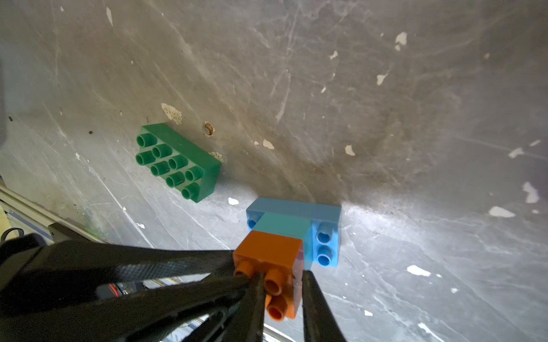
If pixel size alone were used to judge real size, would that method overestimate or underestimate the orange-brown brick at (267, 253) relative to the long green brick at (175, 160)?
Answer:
Overestimate.
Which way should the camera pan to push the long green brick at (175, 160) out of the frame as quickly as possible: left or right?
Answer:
Right.
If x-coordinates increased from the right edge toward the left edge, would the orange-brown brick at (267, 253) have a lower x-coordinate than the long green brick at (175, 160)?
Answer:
Yes.
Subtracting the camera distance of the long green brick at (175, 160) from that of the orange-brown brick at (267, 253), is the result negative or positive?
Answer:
Negative.
